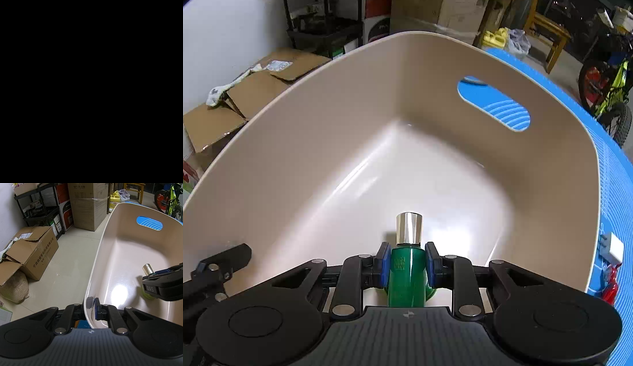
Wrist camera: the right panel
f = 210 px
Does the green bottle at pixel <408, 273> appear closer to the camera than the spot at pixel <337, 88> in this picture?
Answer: Yes
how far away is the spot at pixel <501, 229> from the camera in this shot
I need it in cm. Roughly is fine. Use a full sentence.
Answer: Measured from the camera, the spot at pixel <501, 229> is 21 centimetres away.
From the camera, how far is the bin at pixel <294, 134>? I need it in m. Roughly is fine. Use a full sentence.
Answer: The z-distance from the camera to the bin at pixel <294, 134> is 0.13 metres.
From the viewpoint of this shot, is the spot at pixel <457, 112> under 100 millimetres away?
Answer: No
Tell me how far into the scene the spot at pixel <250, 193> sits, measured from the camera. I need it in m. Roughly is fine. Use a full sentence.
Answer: The camera is separated from the spot at pixel <250, 193> by 0.12 metres.
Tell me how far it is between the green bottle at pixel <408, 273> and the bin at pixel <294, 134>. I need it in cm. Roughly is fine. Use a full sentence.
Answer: Measured in 3D, the distance from the green bottle at pixel <408, 273> to the bin at pixel <294, 134> is 12 centimetres.
